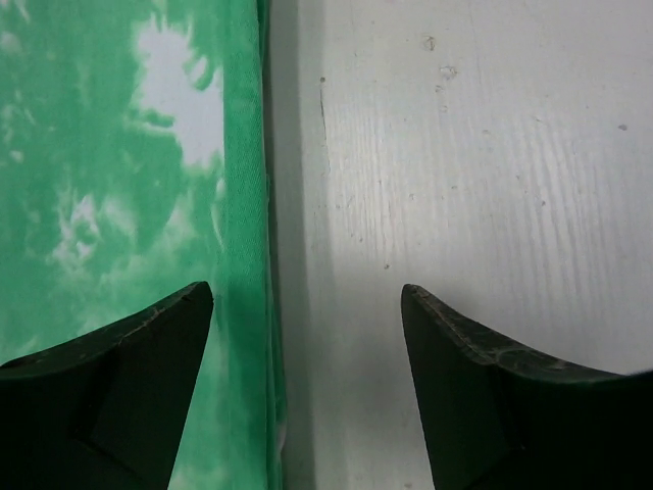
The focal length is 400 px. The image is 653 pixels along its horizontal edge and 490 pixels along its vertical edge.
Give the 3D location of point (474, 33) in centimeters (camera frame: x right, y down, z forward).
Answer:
(6.4, -8.8, 16.2)

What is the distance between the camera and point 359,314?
17.8 cm

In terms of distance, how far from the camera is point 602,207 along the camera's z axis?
14.9cm

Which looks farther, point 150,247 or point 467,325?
point 150,247

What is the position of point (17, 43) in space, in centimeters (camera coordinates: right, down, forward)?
(-14.3, -9.8, 18.9)

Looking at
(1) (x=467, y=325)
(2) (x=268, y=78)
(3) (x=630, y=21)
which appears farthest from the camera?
(2) (x=268, y=78)

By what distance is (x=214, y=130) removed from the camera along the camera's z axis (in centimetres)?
16.5

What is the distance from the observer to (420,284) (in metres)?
0.169

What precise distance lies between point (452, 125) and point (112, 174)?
151 millimetres

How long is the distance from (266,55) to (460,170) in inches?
4.16

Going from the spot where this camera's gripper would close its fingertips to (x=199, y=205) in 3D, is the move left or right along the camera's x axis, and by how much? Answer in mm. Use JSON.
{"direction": "left", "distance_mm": 44}

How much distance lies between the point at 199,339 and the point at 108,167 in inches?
3.84

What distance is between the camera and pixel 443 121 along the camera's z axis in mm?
166

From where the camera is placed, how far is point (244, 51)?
0.526ft

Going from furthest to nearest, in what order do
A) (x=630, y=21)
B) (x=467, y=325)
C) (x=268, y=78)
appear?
1. (x=268, y=78)
2. (x=630, y=21)
3. (x=467, y=325)

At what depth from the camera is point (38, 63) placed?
0.188 metres

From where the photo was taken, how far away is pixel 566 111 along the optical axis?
152 mm

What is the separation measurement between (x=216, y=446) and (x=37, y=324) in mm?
109

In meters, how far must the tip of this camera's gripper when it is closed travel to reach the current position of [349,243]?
0.040

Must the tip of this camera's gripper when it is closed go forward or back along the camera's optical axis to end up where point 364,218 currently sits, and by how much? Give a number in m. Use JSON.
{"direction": "forward", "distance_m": 0.027}

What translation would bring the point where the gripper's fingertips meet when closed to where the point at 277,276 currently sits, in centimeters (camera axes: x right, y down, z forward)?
(-1.4, -0.4, 4.0)

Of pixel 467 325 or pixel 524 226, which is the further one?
pixel 524 226

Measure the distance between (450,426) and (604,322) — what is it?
96mm

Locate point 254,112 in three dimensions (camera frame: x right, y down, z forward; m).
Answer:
(-0.026, -0.054, 0.159)

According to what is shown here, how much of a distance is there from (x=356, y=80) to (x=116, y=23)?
0.113m

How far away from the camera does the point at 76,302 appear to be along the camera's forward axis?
187 mm
